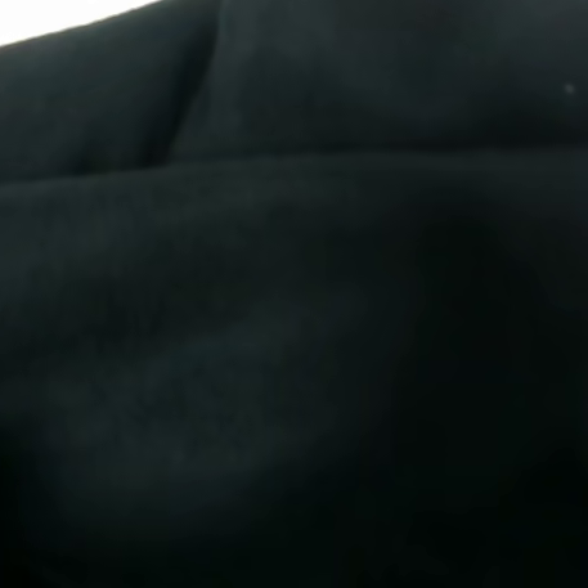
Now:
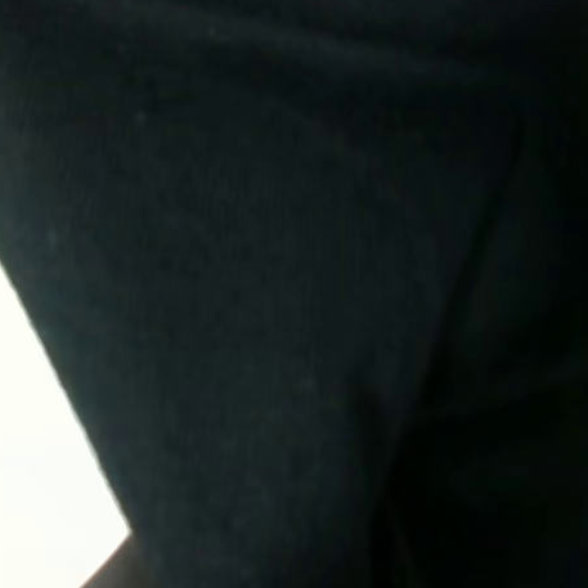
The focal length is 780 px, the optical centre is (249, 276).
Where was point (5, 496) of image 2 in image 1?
out of view
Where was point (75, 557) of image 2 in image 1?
out of view
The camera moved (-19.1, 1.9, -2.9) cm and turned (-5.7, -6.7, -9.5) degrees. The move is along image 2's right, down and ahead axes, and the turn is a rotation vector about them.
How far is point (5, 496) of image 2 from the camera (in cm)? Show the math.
Match in image 1: out of view, so can't triangulate
Estimated depth ~ 18.9 cm
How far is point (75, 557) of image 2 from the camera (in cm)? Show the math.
Match in image 1: out of view, so can't triangulate
Estimated depth ~ 19.6 cm
